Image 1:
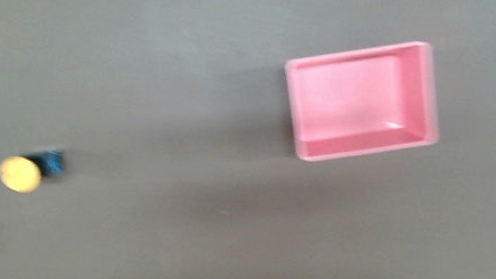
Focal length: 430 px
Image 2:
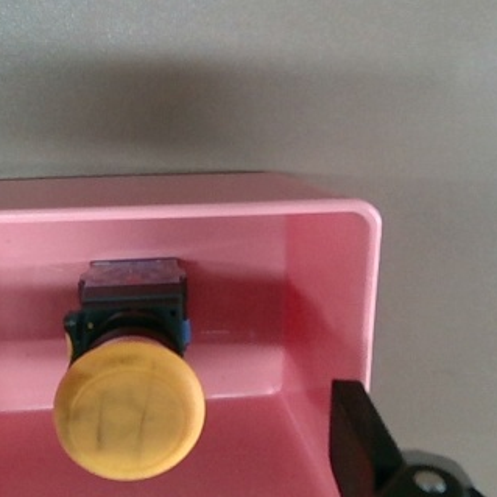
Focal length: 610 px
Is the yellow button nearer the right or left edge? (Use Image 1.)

left

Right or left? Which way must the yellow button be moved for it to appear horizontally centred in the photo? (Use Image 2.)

right

